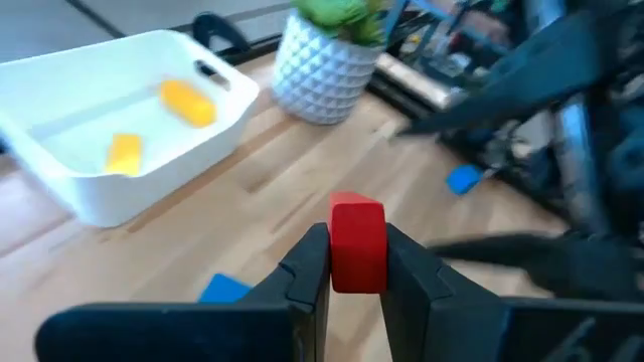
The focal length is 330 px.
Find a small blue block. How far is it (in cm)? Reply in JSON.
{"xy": [464, 177], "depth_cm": 47.4}
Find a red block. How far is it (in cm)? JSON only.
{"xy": [356, 220], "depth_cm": 9.2}
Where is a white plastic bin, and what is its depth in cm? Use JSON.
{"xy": [78, 95], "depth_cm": 32.5}
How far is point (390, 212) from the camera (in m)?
0.413
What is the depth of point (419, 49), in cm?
272.8
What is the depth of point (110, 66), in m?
0.333
